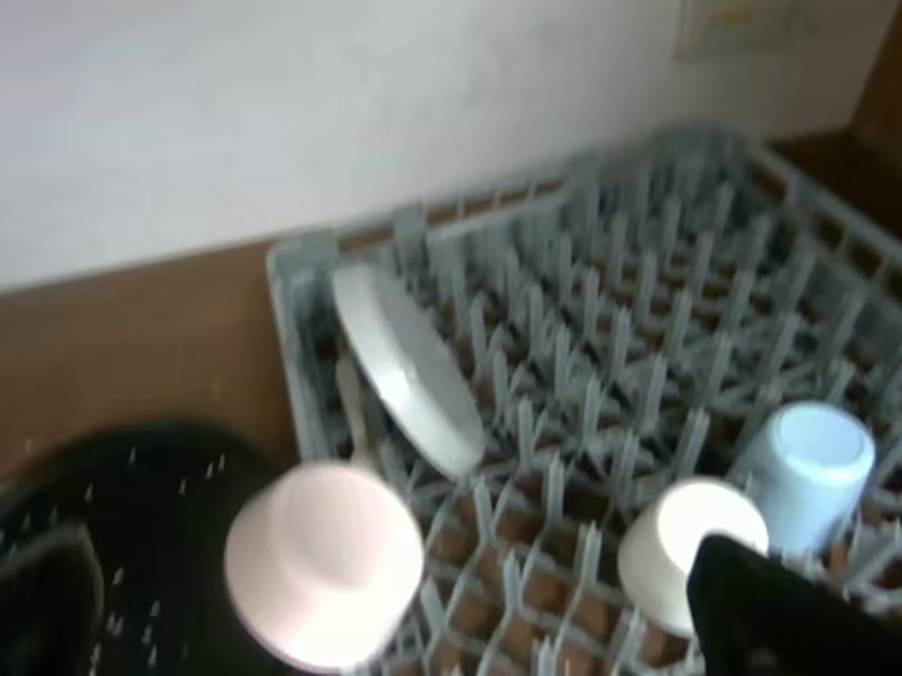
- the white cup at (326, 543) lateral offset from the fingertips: left 3.3 centimetres
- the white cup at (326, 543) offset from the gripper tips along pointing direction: 17.9 centimetres
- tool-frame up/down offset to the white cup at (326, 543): down 16.6 centimetres
